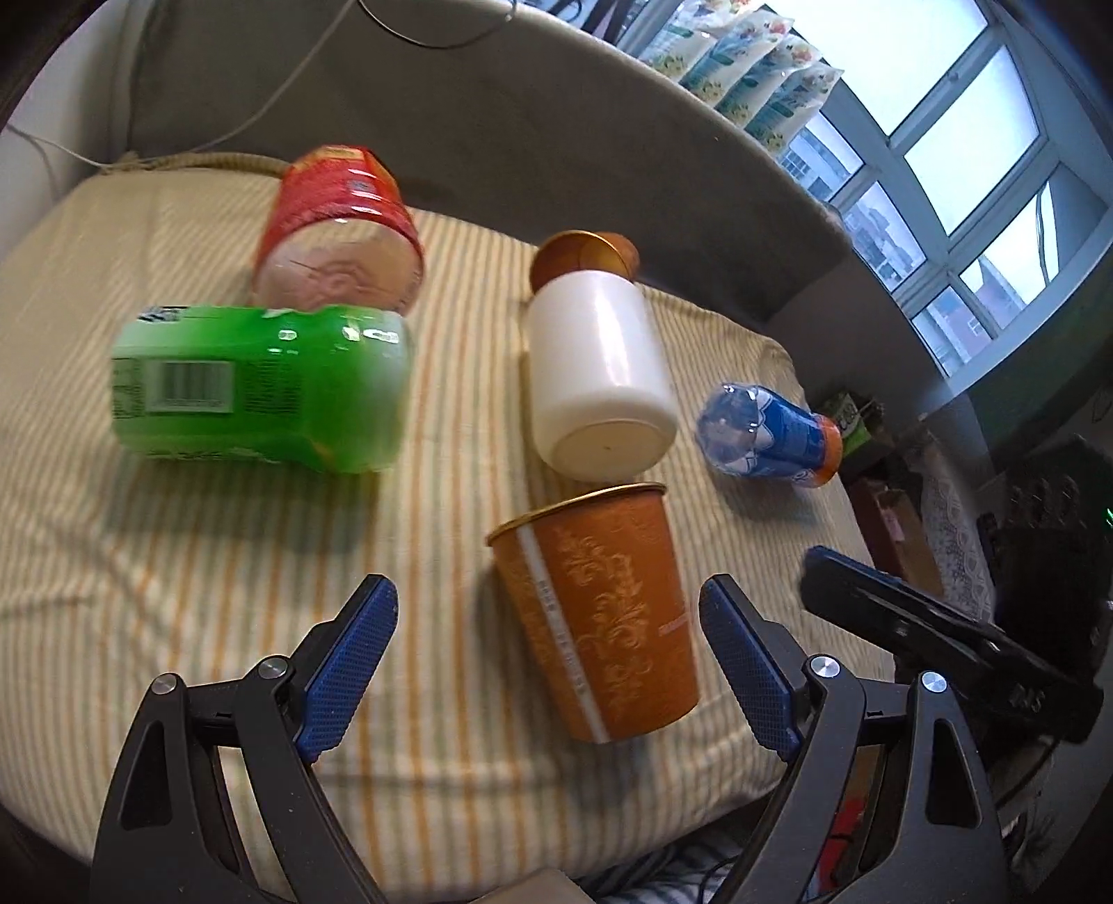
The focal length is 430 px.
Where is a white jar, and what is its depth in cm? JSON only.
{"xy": [600, 387], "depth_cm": 17.8}
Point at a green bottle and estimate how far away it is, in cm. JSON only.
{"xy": [311, 390], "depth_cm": 12.2}
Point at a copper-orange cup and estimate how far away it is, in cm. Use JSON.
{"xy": [585, 566], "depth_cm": 13.1}
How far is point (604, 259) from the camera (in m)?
0.25
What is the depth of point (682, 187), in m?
0.35
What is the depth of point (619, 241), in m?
0.28
